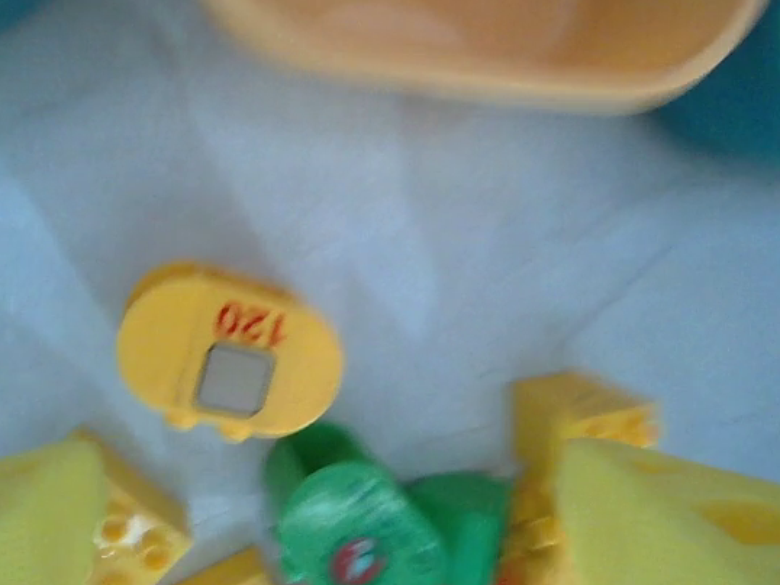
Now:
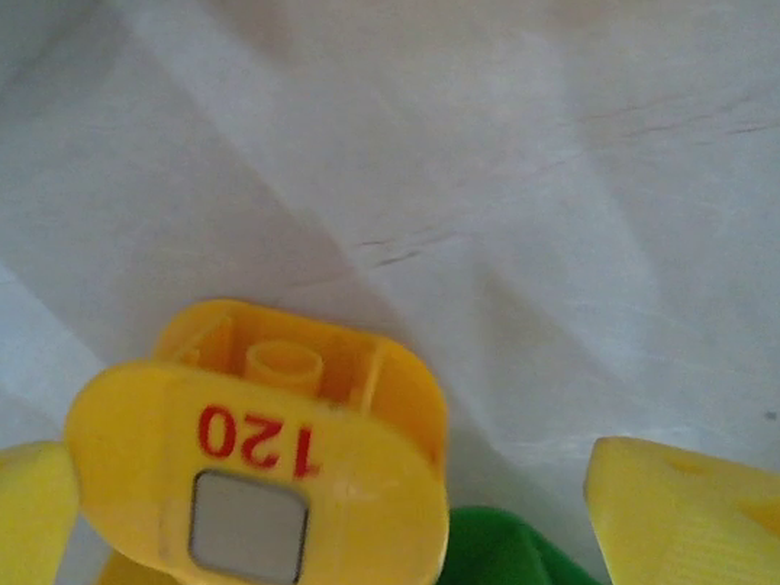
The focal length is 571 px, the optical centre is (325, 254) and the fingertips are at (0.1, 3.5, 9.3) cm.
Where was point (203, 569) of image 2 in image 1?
[199, 410]
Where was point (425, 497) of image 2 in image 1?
[332, 359]
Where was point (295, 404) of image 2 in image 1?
[276, 301]
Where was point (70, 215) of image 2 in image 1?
[94, 189]
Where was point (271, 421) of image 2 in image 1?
[262, 311]
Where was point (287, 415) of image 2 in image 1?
[272, 307]
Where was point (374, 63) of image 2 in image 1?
[304, 137]
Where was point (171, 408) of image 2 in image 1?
[203, 304]
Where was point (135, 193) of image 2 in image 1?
[143, 182]
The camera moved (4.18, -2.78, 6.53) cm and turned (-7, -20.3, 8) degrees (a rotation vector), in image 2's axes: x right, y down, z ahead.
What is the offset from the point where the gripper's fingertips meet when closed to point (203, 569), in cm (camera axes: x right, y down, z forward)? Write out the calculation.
Match in image 1: (199, 410)
Lens distortion: small
Corrected for the turn = (199, 410) rotated by (7, 20.3, -8) degrees = (421, 337)
Parallax in y = 337 − 569 = -232 px
Pixels from centre = 337 − 254 = 83 px
Depth = (focal length × move down − pixels from centre × move ahead) ÷ parallax = (571 × (-2.78) − 83 × 6.53) ÷ (-232) = (-1587.38 − 541.99) ÷ (-232) = -2129.37 ÷ (-232) = 9.2 cm
Right of the camera = (x − centre x) × depth ÷ focal length = (203 − 325) × 9.2 ÷ 571 = -2.0 cm
Down from the camera = (y − centre y) × depth ÷ focal length = (569 − 254) × 9.2 ÷ 571 = 5.1 cm
Offset = (right, down, depth) − fingertips = (-2.0, 5.1, 9.2) − (0.1, 3.5, 9.3) = (-2.1, 1.6, -0.1) cm
If I closed now, would that point be between the fingertips? maybe
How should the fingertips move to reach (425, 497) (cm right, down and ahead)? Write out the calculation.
Match in image 1: (332, 359)
Lens distortion: small
Corrected for the turn = (332, 359) rotated by (7, 20.3, -8) degrees = (553, 276)
Parallax in y = 276 − 497 = -221 px
Pixels from centre = 276 − 254 = 22 px
Depth = (focal length × move down − pixels from centre × move ahead) ÷ parallax = (571 × (-2.78) − 22 × 6.53) ÷ (-221) = (-1587.38 − 143.66) ÷ (-221) = -1731.04 ÷ (-221) = 7.8 cm
Right of the camera = (x − centre x) × depth ÷ focal length = (425 − 325) × 7.8 ÷ 571 = 1.4 cm
Down from the camera = (y − centre y) × depth ÷ focal length = (497 − 254) × 7.8 ÷ 571 = 3.3 cm
Offset = (right, down, depth) − fingertips = (1.4, 3.3, 7.8) − (0.1, 3.5, 9.3) = (1.3, -0.2, -1.5) cm
If I closed now, would that point be between the fingertips? yes
